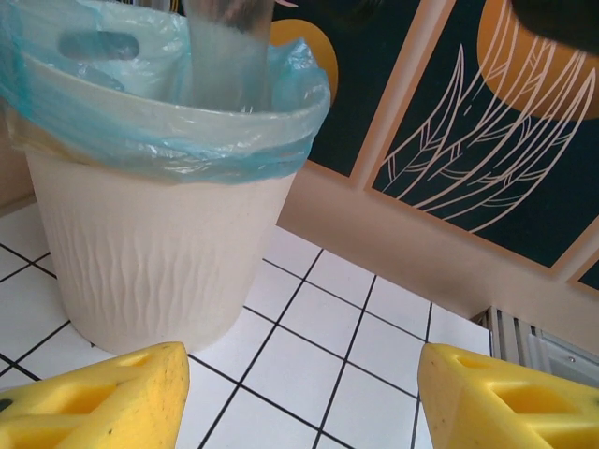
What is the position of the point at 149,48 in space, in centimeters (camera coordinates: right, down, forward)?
(-16.4, -19.7, 40.6)

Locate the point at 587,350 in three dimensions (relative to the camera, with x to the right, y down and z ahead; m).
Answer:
(0.488, 0.209, 0.618)

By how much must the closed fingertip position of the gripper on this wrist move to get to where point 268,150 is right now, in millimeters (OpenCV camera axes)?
(-23, -89, 173)

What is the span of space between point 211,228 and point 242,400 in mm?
213

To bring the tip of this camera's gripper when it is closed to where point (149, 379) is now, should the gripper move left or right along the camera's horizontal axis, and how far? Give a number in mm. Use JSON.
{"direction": "left", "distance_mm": 31}

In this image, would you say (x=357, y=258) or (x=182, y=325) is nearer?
(x=182, y=325)

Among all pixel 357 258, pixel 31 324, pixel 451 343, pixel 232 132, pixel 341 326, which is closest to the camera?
pixel 232 132

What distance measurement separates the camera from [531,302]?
2.026 feet

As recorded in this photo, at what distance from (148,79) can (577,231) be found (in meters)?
0.621

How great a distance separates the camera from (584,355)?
60.3 cm

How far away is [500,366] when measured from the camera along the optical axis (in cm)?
7.6

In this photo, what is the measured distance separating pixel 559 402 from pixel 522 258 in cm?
61.3

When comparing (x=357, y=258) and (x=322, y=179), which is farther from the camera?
(x=357, y=258)

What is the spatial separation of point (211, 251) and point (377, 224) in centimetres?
41.2

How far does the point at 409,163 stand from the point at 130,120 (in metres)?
0.466

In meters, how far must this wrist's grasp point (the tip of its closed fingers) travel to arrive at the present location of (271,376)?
0.363

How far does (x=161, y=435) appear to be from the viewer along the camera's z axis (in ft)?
0.258

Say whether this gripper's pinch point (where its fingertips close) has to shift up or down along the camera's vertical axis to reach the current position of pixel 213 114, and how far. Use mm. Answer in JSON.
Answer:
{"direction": "up", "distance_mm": 103}

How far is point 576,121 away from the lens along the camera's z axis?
0.478 meters

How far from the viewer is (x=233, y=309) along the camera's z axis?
0.421 m

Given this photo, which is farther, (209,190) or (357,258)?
(357,258)

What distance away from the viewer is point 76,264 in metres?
0.315

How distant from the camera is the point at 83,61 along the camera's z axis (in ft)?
1.190

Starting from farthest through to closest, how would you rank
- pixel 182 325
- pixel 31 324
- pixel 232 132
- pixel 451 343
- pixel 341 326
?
pixel 451 343 > pixel 341 326 > pixel 31 324 > pixel 182 325 > pixel 232 132

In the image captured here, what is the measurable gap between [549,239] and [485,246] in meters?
0.090

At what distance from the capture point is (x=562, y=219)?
1.774ft

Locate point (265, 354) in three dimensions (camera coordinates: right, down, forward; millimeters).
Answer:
(-39, 155, 447)
